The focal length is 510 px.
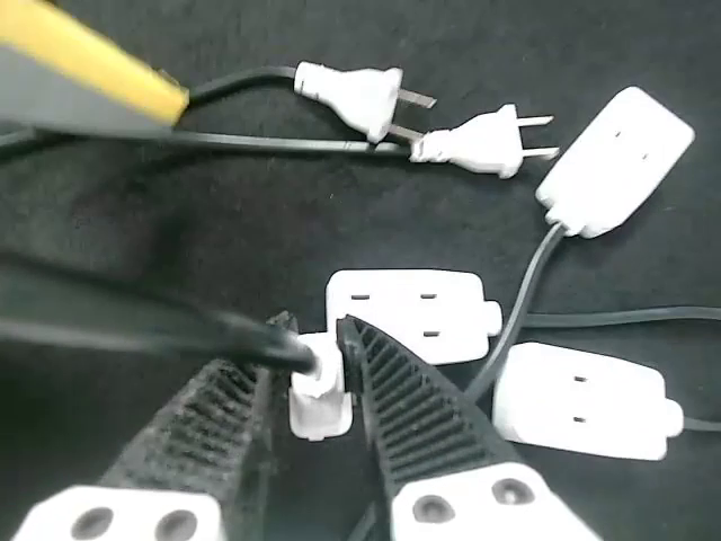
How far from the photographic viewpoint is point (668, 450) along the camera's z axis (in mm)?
172

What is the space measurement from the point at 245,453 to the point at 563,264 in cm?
14.3

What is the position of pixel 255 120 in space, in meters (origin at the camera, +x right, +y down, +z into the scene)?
(-0.037, -0.054, 0.193)

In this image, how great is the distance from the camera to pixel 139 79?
4.83 inches

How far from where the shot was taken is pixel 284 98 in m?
0.197

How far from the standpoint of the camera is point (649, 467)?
0.560ft

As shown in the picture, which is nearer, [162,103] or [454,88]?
[162,103]

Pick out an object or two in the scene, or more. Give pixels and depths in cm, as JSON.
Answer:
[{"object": "white two-prong plug", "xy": [318, 404], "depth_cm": 11.8}, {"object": "outlet socket", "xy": [411, 317], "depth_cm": 15.8}]

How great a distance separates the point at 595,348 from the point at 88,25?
22.5cm

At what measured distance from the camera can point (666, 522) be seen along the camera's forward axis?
6.55 inches

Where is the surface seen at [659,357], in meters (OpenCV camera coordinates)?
(0.108, 0.034, 0.181)

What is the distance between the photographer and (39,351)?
0.167 m

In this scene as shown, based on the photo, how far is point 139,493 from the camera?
0.247ft

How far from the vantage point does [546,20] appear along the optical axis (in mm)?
214

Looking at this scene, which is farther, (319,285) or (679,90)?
(679,90)

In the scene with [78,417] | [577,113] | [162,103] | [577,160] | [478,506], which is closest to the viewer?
[478,506]

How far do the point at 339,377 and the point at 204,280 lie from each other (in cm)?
7.8

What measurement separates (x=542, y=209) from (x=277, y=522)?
142 millimetres
